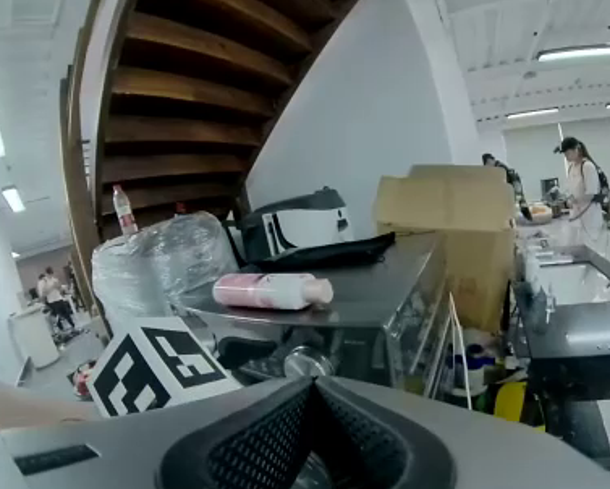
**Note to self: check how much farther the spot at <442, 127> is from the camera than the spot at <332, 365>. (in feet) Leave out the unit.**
3.3

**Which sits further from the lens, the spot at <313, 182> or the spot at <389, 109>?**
spot at <313, 182>

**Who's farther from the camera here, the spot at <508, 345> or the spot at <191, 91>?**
spot at <191, 91>

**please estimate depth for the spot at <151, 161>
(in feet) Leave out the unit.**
4.7

